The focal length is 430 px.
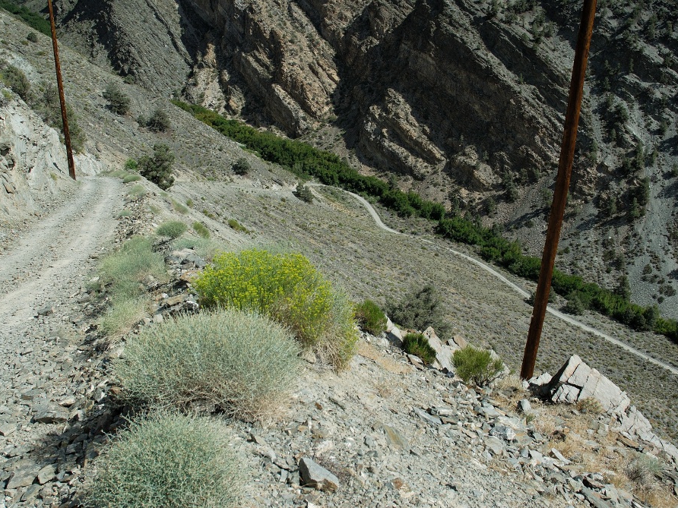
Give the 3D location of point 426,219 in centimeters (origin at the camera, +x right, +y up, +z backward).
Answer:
(896, 353, -4399)

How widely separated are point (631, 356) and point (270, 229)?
71.5 feet

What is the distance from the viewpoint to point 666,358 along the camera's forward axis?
25.3 m

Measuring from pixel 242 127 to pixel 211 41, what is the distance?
2018 centimetres

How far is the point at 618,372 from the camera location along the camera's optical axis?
21.7 meters

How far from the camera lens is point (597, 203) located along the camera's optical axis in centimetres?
4155

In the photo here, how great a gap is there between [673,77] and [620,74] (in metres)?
4.79

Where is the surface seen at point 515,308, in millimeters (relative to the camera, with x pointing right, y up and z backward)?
(11011, -3411, -26608)

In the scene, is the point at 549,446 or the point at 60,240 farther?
the point at 60,240

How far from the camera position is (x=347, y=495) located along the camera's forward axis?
317cm

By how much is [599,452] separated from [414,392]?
2452 millimetres

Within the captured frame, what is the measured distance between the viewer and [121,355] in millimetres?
4605

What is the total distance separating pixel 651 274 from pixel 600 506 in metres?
38.0

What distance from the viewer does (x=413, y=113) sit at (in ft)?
173

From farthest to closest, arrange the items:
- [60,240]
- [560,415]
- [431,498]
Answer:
[60,240], [560,415], [431,498]

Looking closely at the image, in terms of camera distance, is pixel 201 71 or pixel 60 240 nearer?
pixel 60 240

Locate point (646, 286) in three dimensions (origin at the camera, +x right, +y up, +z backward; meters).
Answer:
(24.56, -2.61, -34.09)

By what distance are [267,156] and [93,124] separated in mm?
23254

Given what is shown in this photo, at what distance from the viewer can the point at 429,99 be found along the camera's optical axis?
52.6 metres

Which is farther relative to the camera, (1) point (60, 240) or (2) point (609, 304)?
(2) point (609, 304)

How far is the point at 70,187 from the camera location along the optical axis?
15.8 metres

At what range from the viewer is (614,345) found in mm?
25241

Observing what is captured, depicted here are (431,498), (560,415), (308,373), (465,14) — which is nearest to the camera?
(431,498)
